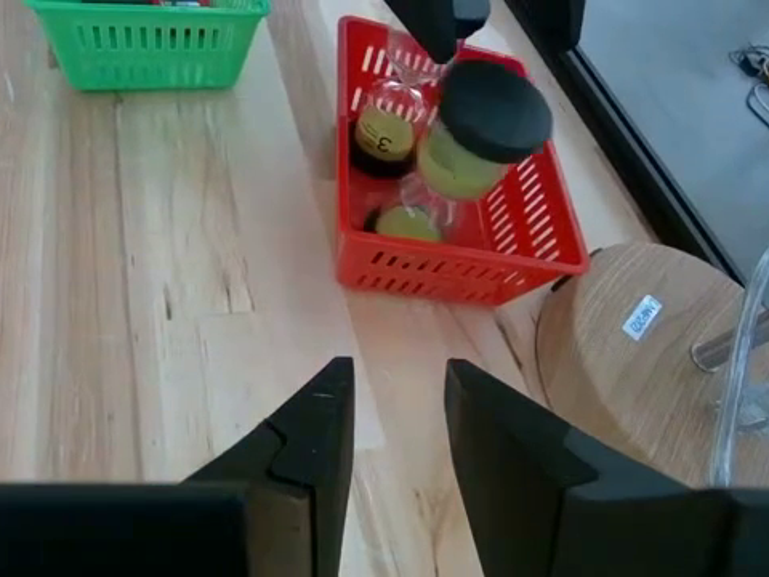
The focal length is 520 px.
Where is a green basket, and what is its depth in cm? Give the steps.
Position in the image: (132, 47)
Edge pixels: (52, 44), (249, 44)
Size in the image = 249 - 52 = 197 px
Actual size ≈ 9.5 cm
Depth = focal length * actual size / size in the image = 520 * 9.5 / 197 = 25.1 cm
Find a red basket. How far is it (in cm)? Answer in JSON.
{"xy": [519, 234], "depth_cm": 27.2}
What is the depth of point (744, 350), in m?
0.220
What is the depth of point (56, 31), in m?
0.238
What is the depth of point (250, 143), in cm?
29.2
